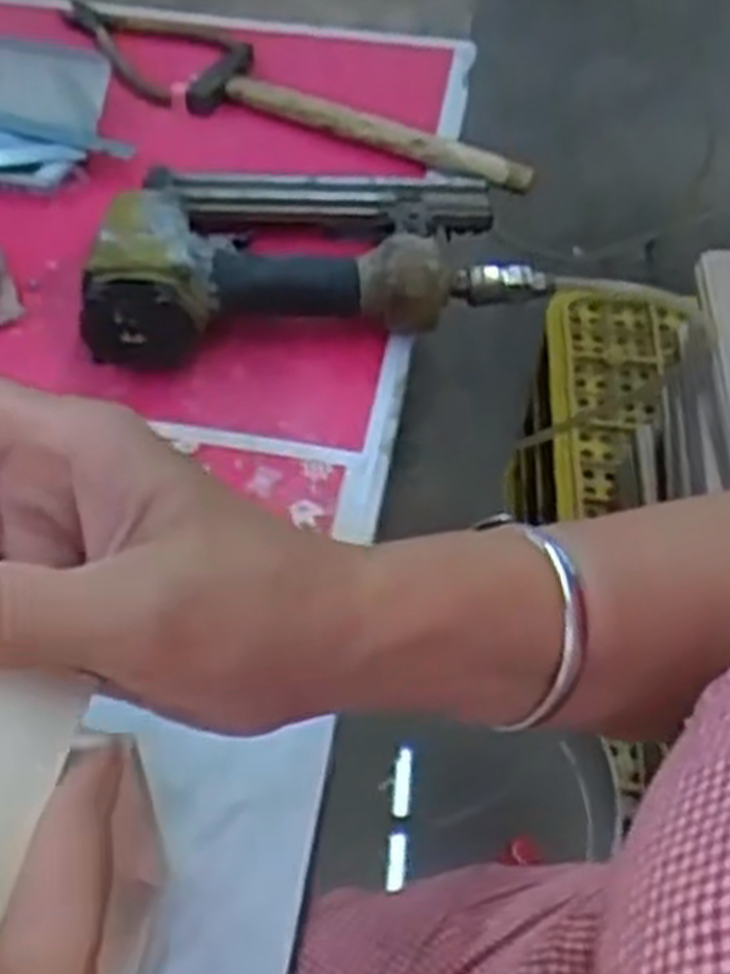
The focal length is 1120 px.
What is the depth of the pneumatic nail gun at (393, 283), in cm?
64.9
